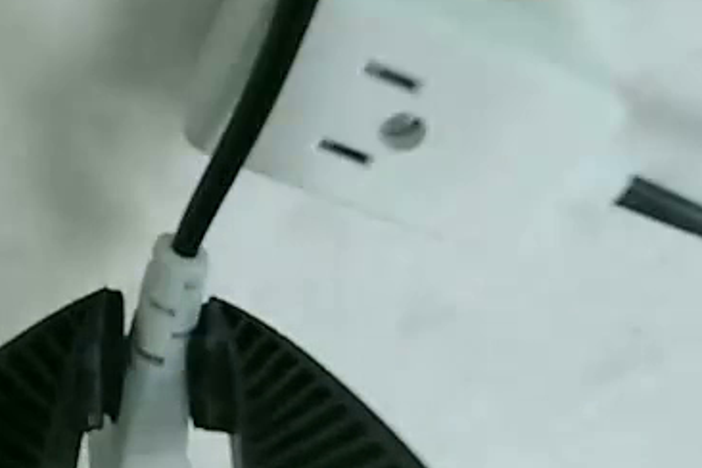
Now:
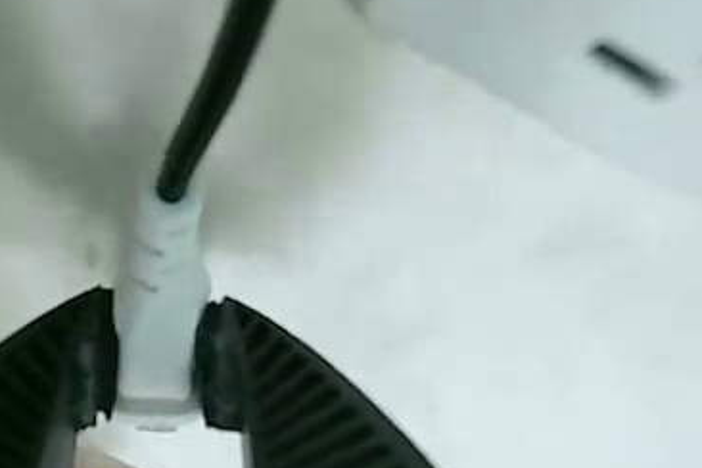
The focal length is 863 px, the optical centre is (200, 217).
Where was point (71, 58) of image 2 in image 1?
[50, 241]
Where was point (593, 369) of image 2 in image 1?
[483, 435]
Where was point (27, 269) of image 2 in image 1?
hidden
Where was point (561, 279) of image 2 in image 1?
[425, 355]
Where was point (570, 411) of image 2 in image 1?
out of view
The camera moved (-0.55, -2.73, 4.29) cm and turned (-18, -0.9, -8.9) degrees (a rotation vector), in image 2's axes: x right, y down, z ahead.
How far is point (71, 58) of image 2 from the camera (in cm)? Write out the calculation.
In image 1: (50, 241)
Lens distortion: small
Without the rotation = (50, 241) rotated by (18, 0.9, 8.9) degrees = (77, -60)
Parallax in y = -60 - 58 = -118 px
Pixels from centre = -60 - 217 = -277 px
Depth = (focal length × move down - pixels from centre × move ahead) / parallax = (863 × (-2.73) - (-277) × 4.29) / (-118) = (-2355.99 - (-1188.33)) / (-118) = -1167.66 / (-118) = 9.9 cm
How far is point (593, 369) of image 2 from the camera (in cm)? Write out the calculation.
In image 1: (483, 435)
Lens distortion: small
Without the rotation = (483, 435) rotated by (18, 0.9, 8.9) degrees = (472, 201)
Parallax in y = 201 - 369 = -168 px
Pixels from centre = 201 - 217 = -16 px
Depth = (focal length × move down - pixels from centre × move ahead) / parallax = (863 × (-2.73) - (-16) × 4.29) / (-168) = (-2355.99 - (-68.64)) / (-168) = -2287.35 / (-168) = 13.6 cm
